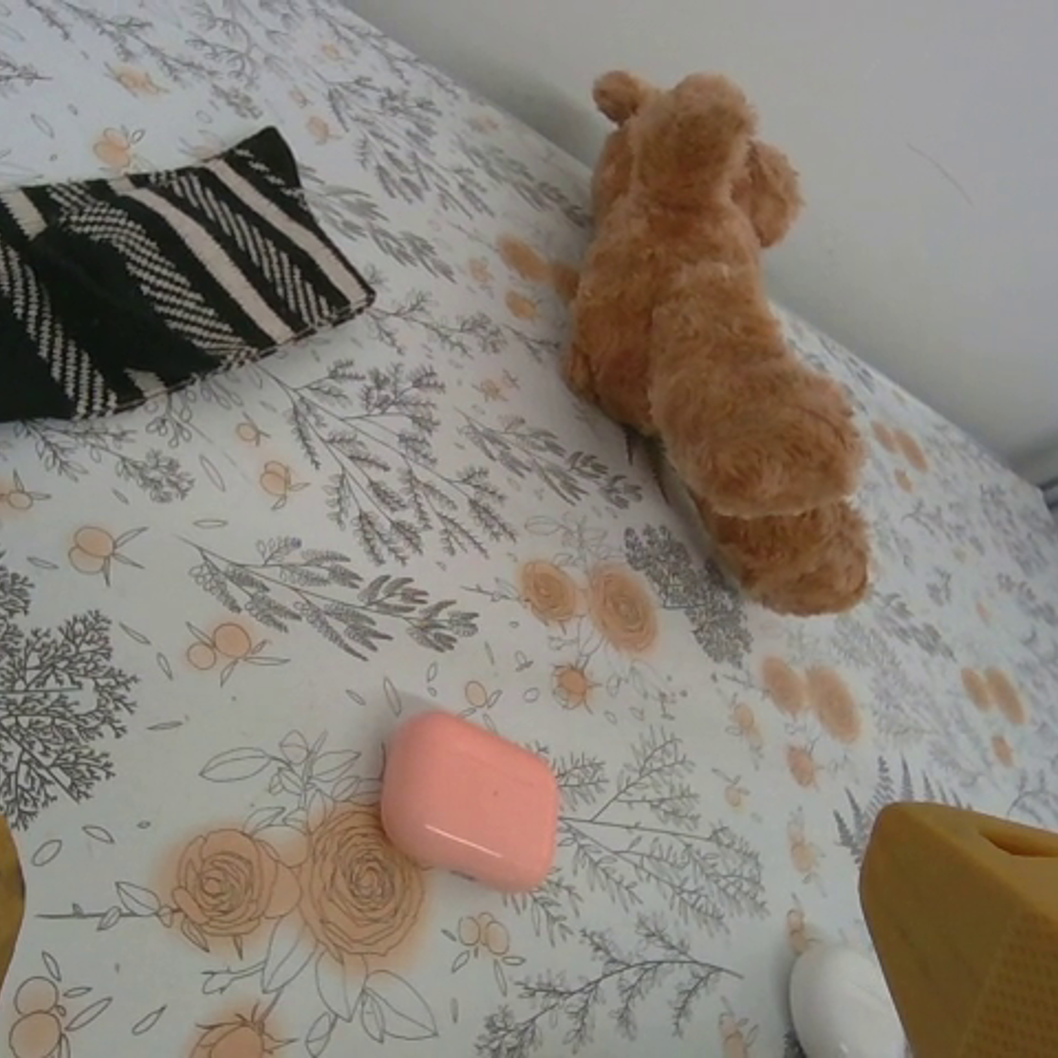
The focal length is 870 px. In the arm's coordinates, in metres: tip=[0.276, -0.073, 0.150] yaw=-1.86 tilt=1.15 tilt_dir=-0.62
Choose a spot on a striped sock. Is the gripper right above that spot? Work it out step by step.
Striped sock: at (102, 265)
Going straight down, the gripper lands at: (72, 993)
Gap right in the picture ≈ -0.040 m (measured in the arm's xy plane; from this camera angle, the point appears right of the landing spot)
Gap up in the picture ≈ 0.200 m
Picture right, in the arm's axes = (cos(yaw), sin(yaw)) = (cos(-1.86), sin(-1.86)) = (-0.285, -0.958)
Picture up, in the arm's axes = (-sin(yaw), cos(yaw)) = (0.958, -0.285)
Move = gap right × picture right + gap up × picture up = -0.040 × (-0.285, -0.958) + 0.200 × (0.958, -0.285) = (0.203, -0.019) m
Goal = tip + move = (0.276, -0.073) + (0.203, -0.019) = (0.479, -0.092) m
Length of the move = √(0.203² + (-0.019)²) = 0.204 m
Lined up (within 0.02 m)? 0.204 ≥ 0.02, so no
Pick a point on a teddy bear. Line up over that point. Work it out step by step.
Teddy bear: at (710, 353)
Going straight down, the gripper lands at: (72, 993)
Gap right in the picture ≈ 0.177 m
Gap up in the picture ≈ 0.227 m
Picture right, in the arm's axes = (cos(yaw), sin(yaw)) = (cos(-1.86), sin(-1.86)) = (-0.285, -0.958)
Picture up, in the arm's axes = (-sin(yaw), cos(yaw)) = (0.958, -0.285)
Move = gap right × picture right + gap up × picture up = 0.177 × (-0.285, -0.958) + 0.227 × (0.958, -0.285) = (0.167, -0.234) m
Goal = tip + move = (0.276, -0.073) + (0.167, -0.234) = (0.443, -0.307) m
Length of the move = √(0.167² + (-0.234)²) = 0.287 m
Lined up before the move (within 0.02 m)? 0.287 ≥ 0.02, so no
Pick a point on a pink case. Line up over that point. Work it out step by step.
Pink case: at (472, 801)
Going straight down, the gripper lands at: (72, 993)
Gap right in the picture ≈ 0.099 m
Gap up in the picture ≈ 0.053 m
Picture right, in the arm's axes = (cos(yaw), sin(yaw)) = (cos(-1.86), sin(-1.86)) = (-0.285, -0.958)
Picture up, in the arm's axes = (-sin(yaw), cos(yaw)) = (0.958, -0.285)
Move = gap right × picture right + gap up × picture up = 0.099 × (-0.285, -0.958) + 0.053 × (0.958, -0.285) = (0.023, -0.110) m
Goal = tip + move = (0.276, -0.073) + (0.023, -0.110) = (0.299, -0.183) m
Length of the move = √(0.023² + (-0.110)²) = 0.112 m
Lined up before the move (within 0.02 m)? 0.112 ≥ 0.02, so no
